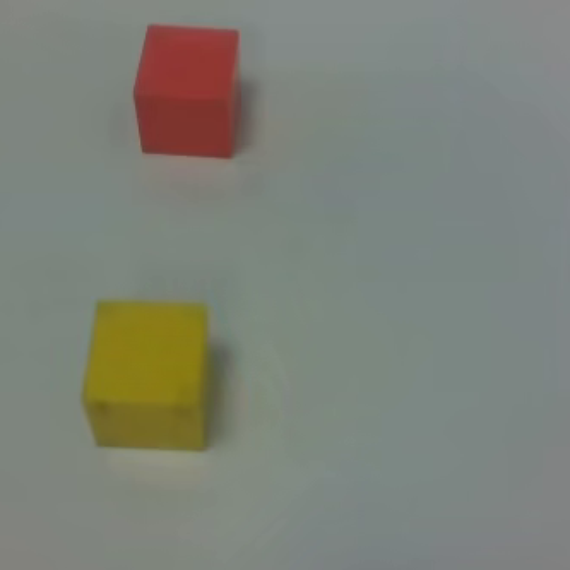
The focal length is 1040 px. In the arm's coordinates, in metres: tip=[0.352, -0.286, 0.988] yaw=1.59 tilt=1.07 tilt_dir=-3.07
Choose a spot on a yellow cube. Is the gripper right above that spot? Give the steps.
Yellow cube: at (148, 353)
Going straight down, the gripper lands: below the picture
Error right in the picture ≈ -0.036 m
Error up in the picture ≈ 0.151 m
Picture right, in the arm's axes = (cos(yaw), sin(yaw)) = (cos(1.59), sin(1.59)) = (-0.019, 1.000)
Picture up, in the arm's axes = (-sin(yaw), cos(yaw)) = (-1.000, -0.019)
Move = error right * picture right + error up * picture up = -0.036 * (-0.019, 1.000) + 0.151 * (-1.000, -0.019) = (-0.150, -0.039) m
New position = tip + move = (0.352, -0.286) + (-0.150, -0.039) = (0.202, -0.325) m
Length of the move = sqrt((-0.150)^2 + (-0.039)^2) = 0.155 m
Lined up (within 0.02 m)? 0.155 >= 0.02, so no
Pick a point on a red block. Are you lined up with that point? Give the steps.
Red block: at (185, 88)
Going straight down, the gripper lands: below the picture
Error right in the picture ≈ -0.023 m
Error up in the picture ≈ 0.277 m
Picture right, in the arm's axes = (cos(yaw), sin(yaw)) = (cos(1.59), sin(1.59)) = (-0.019, 1.000)
Picture up, in the arm's axes = (-sin(yaw), cos(yaw)) = (-1.000, -0.019)
Move = error right * picture right + error up * picture up = -0.023 * (-0.019, 1.000) + 0.277 * (-1.000, -0.019) = (-0.277, -0.028) m
New position = tip + move = (0.352, -0.286) + (-0.277, -0.028) = (0.075, -0.314) m
Length of the move = sqrt((-0.277)^2 + (-0.028)^2) = 0.278 m
Lined up (within 0.02 m)? 0.278 >= 0.02, so no
